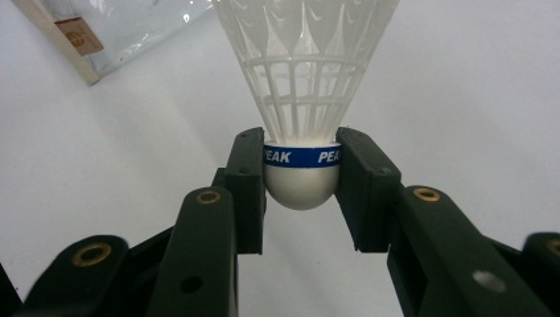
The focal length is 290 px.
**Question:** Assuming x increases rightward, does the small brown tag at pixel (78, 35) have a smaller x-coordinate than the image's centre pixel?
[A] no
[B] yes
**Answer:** B

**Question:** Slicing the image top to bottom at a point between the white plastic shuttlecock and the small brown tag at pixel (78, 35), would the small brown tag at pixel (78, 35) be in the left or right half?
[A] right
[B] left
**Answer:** B

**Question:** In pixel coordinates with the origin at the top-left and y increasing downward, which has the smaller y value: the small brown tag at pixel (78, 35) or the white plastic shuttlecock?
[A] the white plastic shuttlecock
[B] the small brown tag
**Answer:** B

